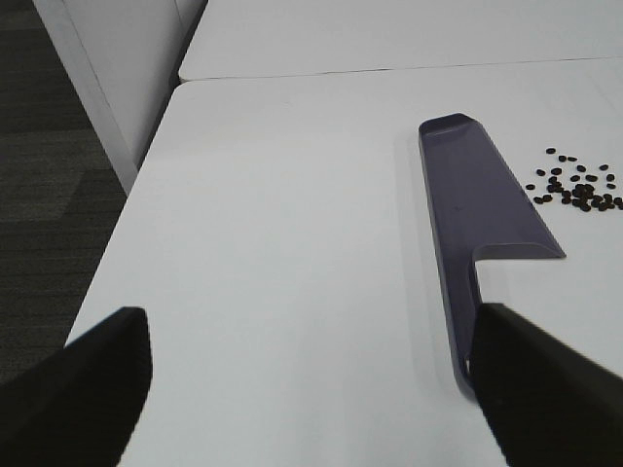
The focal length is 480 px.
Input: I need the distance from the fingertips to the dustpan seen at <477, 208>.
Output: 15.9 inches.
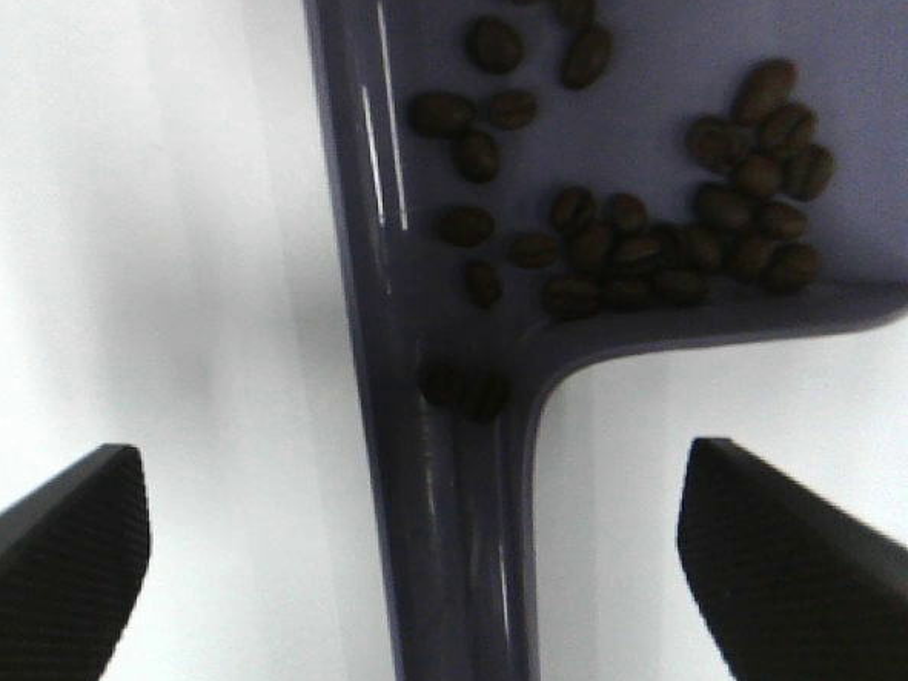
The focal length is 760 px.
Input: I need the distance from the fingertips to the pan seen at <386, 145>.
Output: 2.5 inches.
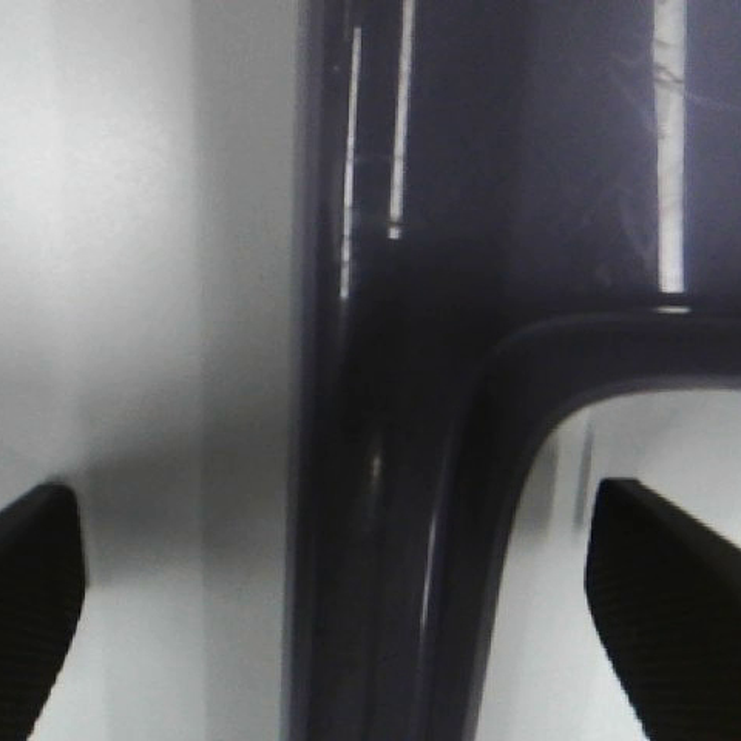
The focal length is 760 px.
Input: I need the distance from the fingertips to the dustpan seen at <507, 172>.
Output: 2.4 inches.
